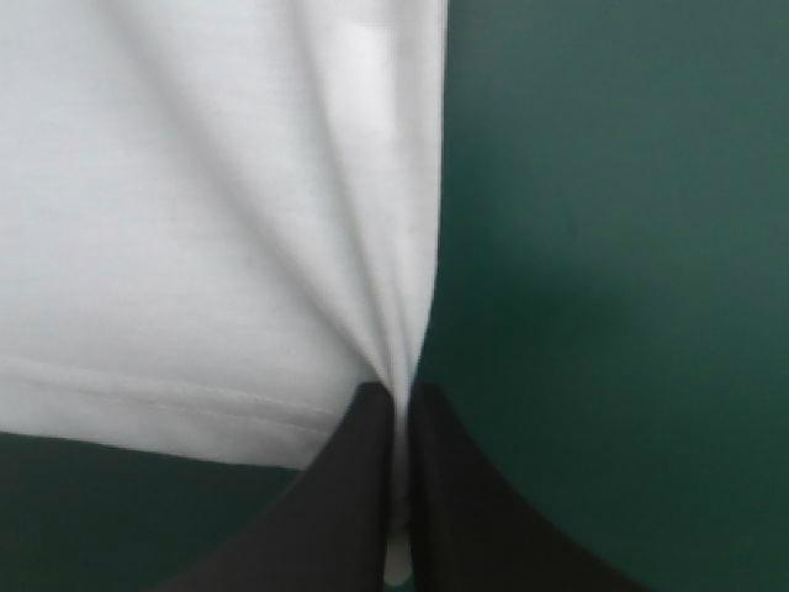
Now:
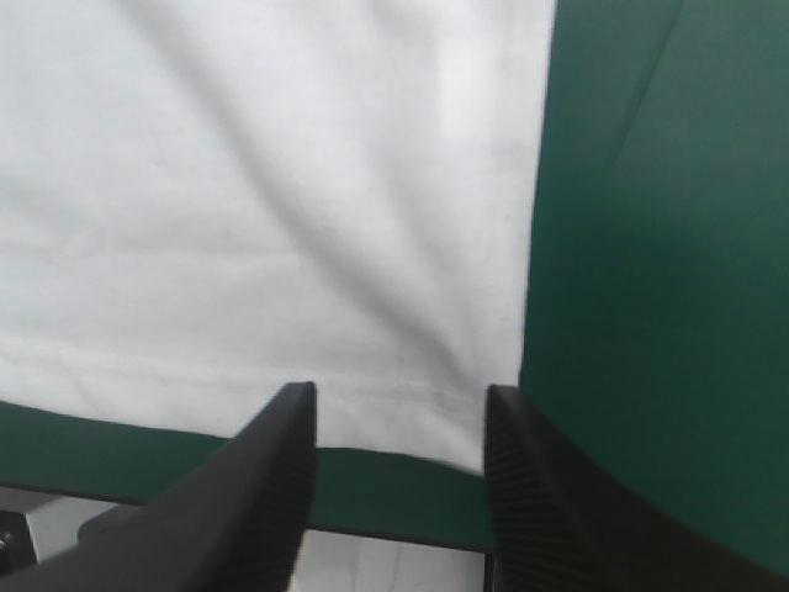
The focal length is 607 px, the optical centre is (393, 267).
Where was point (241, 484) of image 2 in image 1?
on the gripper
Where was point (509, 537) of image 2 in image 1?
on the gripper
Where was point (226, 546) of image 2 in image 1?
on the gripper
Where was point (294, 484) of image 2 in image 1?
on the gripper
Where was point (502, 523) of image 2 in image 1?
on the gripper
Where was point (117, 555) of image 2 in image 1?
on the gripper
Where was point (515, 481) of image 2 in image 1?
on the gripper
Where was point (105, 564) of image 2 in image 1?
on the gripper
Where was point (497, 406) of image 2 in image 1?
on the gripper
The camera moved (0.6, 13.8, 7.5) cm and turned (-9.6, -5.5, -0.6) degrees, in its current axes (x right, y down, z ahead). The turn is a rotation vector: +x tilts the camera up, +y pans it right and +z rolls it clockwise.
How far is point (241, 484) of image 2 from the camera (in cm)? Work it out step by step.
Same point in image 1: it moves with the camera, so can't triangulate
Estimated depth ≈ 8.2 cm
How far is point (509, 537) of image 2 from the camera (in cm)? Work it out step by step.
Same point in image 1: it moves with the camera, so can't triangulate
Estimated depth ≈ 10.2 cm
